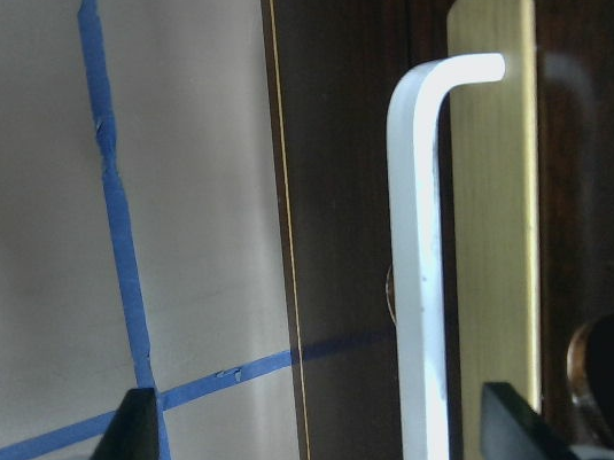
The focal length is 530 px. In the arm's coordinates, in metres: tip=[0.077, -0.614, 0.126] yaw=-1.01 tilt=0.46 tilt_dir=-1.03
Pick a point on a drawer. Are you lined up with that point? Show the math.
Drawer: pixel (351, 158)
Spot straight below the gripper: (186, 290)
Error right in the image ~ 0.052 m
Error up in the image ~ 0.070 m
Image right, in the arm's axes = (cos(yaw), sin(yaw)) = (cos(-1.01), sin(-1.01)) = (0.532, -0.847)
Image up, in the arm's axes = (-sin(yaw), cos(yaw)) = (0.847, 0.532)
Move = error right * image right + error up * image up = 0.052 * (0.532, -0.847) + 0.070 * (0.847, 0.532) = (0.087, -0.007) m
Target = tip + move = (0.077, -0.614) + (0.087, -0.007) = (0.164, -0.621) m
Distance to move = sqrt(0.087**2 + (-0.007)**2) = 0.087 m
Lined up (within 0.02 m)? 0.087 >= 0.02, so no
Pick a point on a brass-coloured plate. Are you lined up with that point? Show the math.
Brass-coloured plate: pixel (495, 158)
Spot straight below the gripper: (186, 290)
Error right in the image ~ 0.046 m
Error up in the image ~ 0.071 m
Image right, in the arm's axes = (cos(yaw), sin(yaw)) = (cos(-1.01), sin(-1.01)) = (0.532, -0.847)
Image up, in the arm's axes = (-sin(yaw), cos(yaw)) = (0.847, 0.532)
Move = error right * image right + error up * image up = 0.046 * (0.532, -0.847) + 0.071 * (0.847, 0.532) = (0.085, -0.001) m
Target = tip + move = (0.077, -0.614) + (0.085, -0.001) = (0.162, -0.615) m
Distance to move = sqrt(0.085**2 + (-0.001)**2) = 0.085 m
Lined up (within 0.02 m)? 0.085 >= 0.02, so no
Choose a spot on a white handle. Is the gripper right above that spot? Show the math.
White handle: pixel (420, 274)
Spot straight below the gripper: (186, 290)
Error right in the image ~ 0.021 m
Error up in the image ~ 0.040 m
Image right, in the arm's axes = (cos(yaw), sin(yaw)) = (cos(-1.01), sin(-1.01)) = (0.532, -0.847)
Image up, in the arm's axes = (-sin(yaw), cos(yaw)) = (0.847, 0.532)
Move = error right * image right + error up * image up = 0.021 * (0.532, -0.847) + 0.040 * (0.847, 0.532) = (0.045, 0.003) m
Target = tip + move = (0.077, -0.614) + (0.045, 0.003) = (0.122, -0.611) m
Distance to move = sqrt(0.045**2 + 0.003**2) = 0.045 m
Lined up (within 0.02 m)? 0.045 >= 0.02, so no
